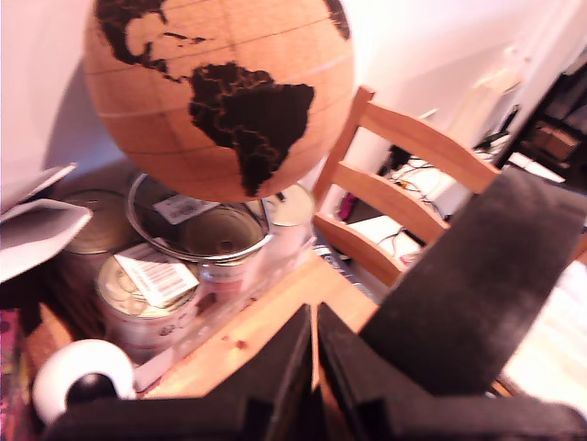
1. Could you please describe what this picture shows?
A globe with dark continents sits on a ring-shaped stand among several cans on a wooden surface, with a slatted wooden chair behind and dark gripper parts in the foreground.
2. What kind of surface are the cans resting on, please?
A wooden surface
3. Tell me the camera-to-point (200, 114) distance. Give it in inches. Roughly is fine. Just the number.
12
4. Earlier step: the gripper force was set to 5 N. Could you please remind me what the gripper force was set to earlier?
The gripper force was set to 5 N.
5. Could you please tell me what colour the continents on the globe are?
The continents on the globe are black.
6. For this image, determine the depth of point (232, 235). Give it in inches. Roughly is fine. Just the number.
19
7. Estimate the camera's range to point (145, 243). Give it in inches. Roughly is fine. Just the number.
18
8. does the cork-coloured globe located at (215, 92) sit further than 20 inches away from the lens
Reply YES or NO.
NO.
